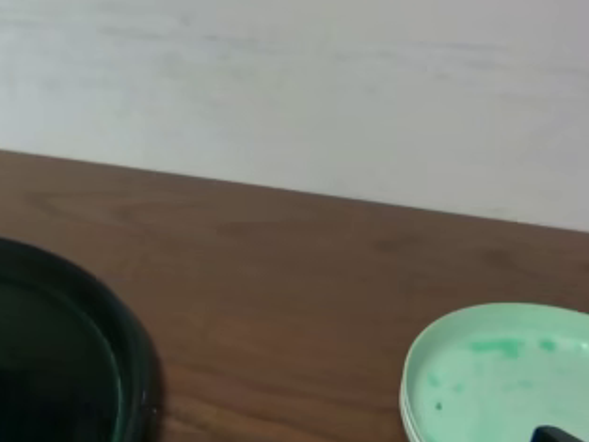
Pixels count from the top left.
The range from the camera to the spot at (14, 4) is 23.0 in.
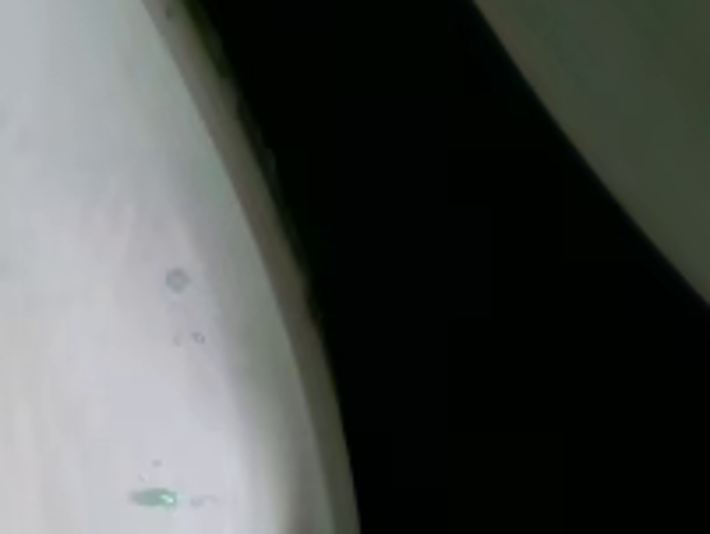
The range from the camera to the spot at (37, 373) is 3.4 in.
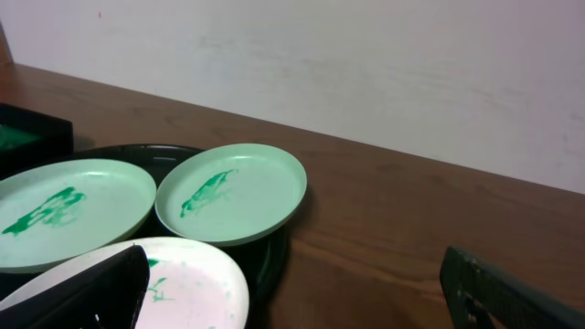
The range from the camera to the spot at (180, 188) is 15.1 in.
